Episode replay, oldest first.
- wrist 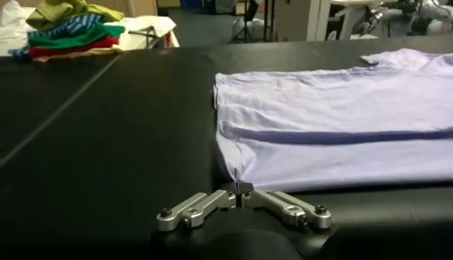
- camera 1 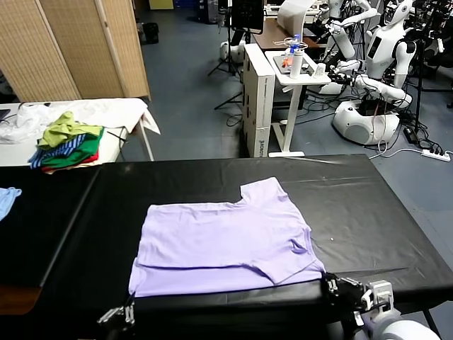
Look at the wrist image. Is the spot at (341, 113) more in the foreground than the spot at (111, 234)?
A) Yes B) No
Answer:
B
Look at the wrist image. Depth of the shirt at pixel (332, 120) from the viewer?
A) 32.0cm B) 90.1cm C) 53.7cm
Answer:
A
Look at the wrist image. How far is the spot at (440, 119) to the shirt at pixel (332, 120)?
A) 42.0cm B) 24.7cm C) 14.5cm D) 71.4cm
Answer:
C
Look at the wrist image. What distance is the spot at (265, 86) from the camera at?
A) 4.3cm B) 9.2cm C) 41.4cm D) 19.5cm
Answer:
C
